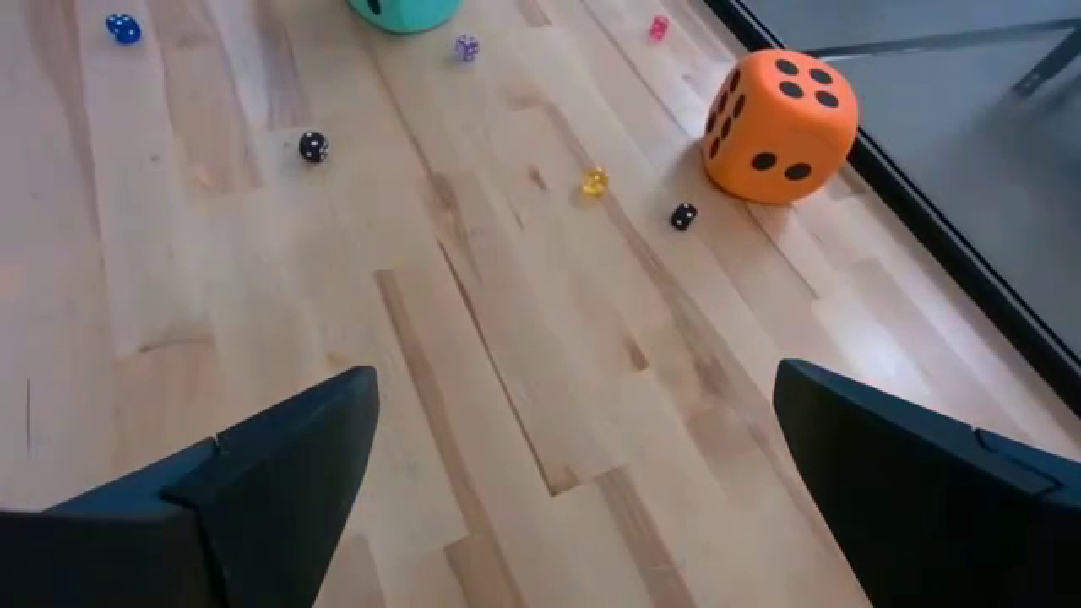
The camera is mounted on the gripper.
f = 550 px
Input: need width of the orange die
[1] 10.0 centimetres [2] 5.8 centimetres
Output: [1]
